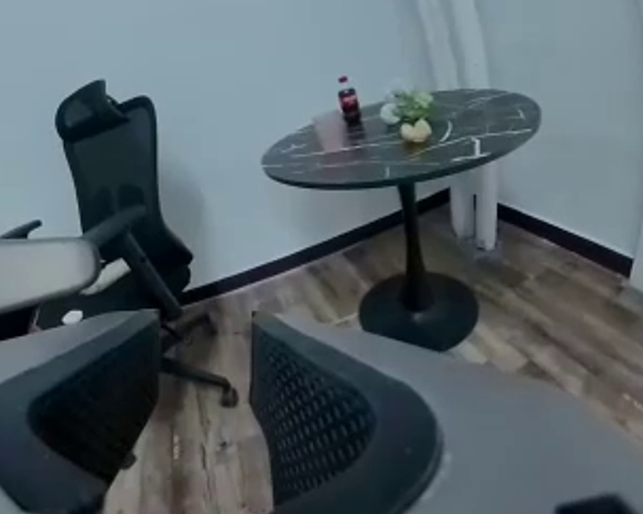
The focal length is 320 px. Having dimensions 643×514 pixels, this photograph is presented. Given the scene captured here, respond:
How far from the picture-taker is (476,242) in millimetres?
1530

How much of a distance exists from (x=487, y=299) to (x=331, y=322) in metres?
0.594

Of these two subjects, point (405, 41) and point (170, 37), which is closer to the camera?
point (170, 37)

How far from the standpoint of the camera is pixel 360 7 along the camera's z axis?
4.030 ft

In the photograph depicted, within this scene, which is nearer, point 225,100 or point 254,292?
point 225,100

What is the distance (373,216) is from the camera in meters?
1.722

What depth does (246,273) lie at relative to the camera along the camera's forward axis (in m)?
1.601

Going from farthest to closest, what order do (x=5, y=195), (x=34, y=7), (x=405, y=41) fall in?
(x=405, y=41) > (x=5, y=195) > (x=34, y=7)

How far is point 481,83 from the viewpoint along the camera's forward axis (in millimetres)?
1080

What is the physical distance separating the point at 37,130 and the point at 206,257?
0.982m

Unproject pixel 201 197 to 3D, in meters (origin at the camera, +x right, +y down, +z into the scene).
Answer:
(-0.519, -0.249, 1.338)

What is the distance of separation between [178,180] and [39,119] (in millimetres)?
685

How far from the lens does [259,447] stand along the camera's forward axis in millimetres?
952

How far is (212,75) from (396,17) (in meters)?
0.944

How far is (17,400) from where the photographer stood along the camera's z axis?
0.046 meters

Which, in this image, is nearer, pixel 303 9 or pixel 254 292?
pixel 303 9

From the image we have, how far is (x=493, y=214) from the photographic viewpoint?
1410mm

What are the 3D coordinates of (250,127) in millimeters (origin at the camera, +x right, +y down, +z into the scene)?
(-285, -549, 1283)

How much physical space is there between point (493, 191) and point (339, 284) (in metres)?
0.761

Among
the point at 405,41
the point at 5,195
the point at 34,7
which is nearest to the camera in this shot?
the point at 34,7

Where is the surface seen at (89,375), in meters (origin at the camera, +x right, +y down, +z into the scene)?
(-0.053, 0.034, 0.067)

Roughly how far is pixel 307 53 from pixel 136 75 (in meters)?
0.764

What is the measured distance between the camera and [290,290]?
154.5 centimetres
